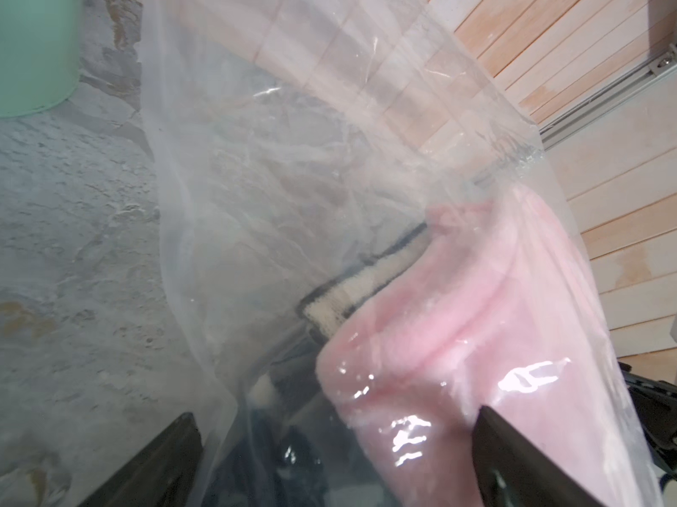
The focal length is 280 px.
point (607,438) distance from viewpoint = 11.6 centimetres
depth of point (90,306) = 12.5 centimetres
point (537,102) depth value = 52.8 centimetres
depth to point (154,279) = 14.6 centimetres
